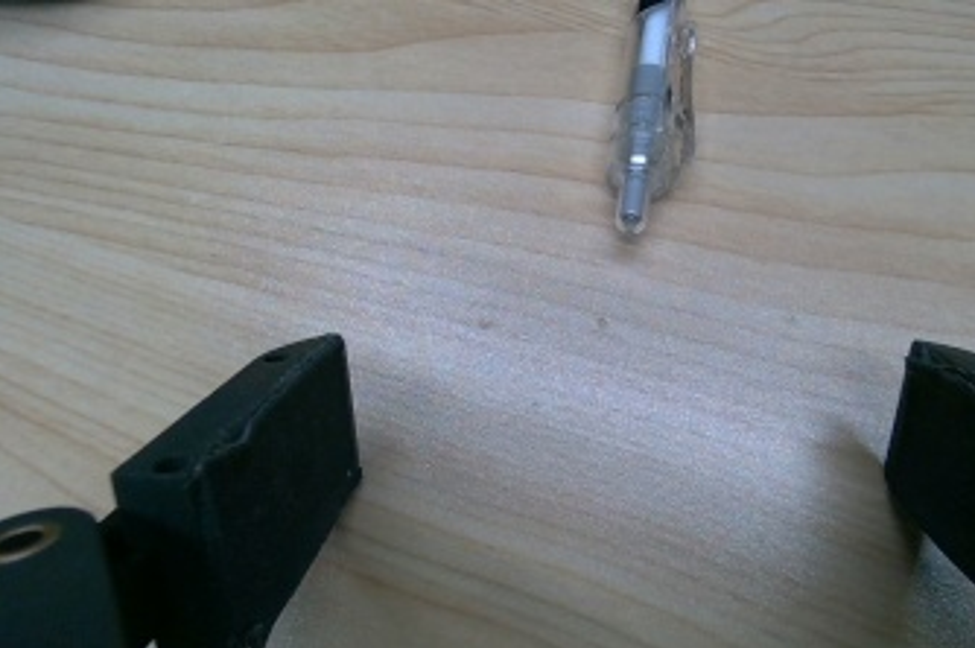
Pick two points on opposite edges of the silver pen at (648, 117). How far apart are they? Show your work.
True size: about 1.5 cm
Opposite edges: (616, 113), (692, 123)
Apparent size = sqrt((692 - 616)^2 + (123 - 113)^2) = 77 px
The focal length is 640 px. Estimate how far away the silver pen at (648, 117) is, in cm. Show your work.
Depth = focal length * true size / apparent size = 640 * 1.5 / 77 = 12.5 cm
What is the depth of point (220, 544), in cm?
6.1
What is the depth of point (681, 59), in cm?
13.5
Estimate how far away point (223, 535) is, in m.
0.06
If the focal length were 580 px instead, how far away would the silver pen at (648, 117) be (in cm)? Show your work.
Depth = focal length * true size / apparent size = 580 * 1.5 / 77 = 11.3 cm
